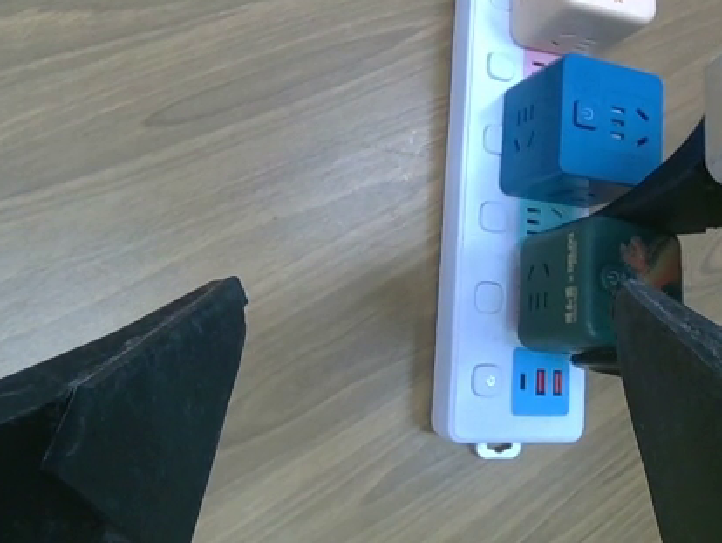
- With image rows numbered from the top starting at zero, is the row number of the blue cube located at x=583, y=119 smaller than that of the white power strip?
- yes
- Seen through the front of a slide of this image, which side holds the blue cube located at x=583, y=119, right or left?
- right
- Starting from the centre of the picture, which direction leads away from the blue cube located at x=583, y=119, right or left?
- left
